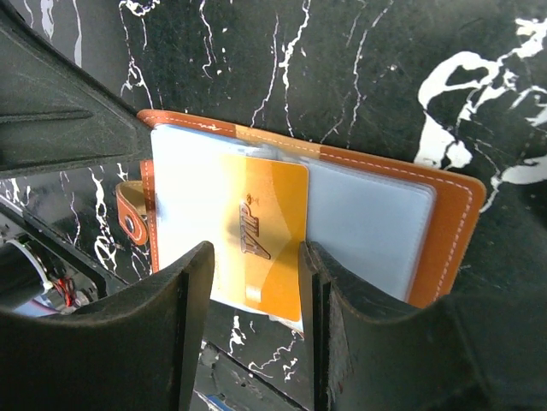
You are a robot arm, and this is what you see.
the wallet distance (gripper tips): 2.4 inches
the card holder located at (458, 193) distance (gripper tips): 3.2 inches
